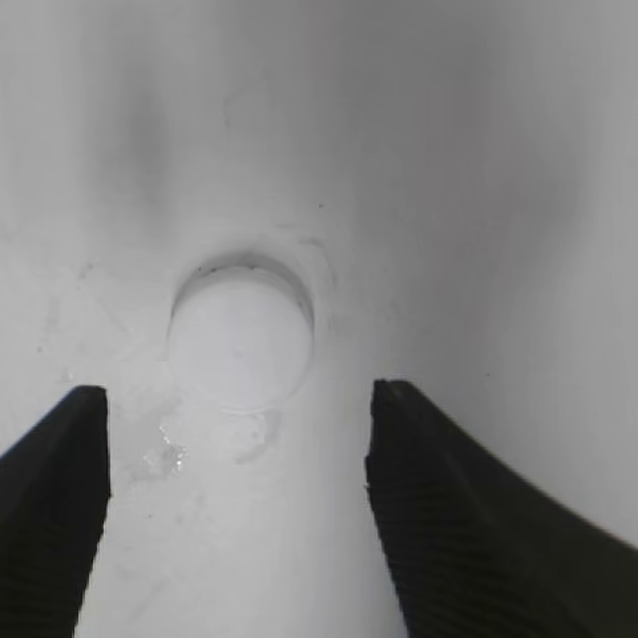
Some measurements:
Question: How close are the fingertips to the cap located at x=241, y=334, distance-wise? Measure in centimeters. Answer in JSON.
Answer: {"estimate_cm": 4.7}

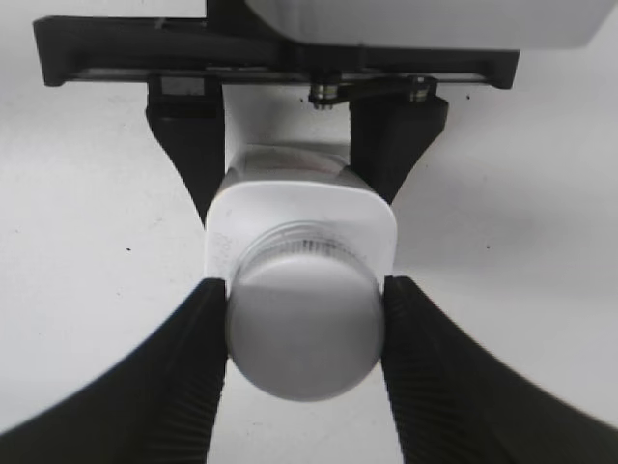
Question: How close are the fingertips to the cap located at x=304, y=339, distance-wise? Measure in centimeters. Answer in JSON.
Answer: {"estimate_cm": 0.9}

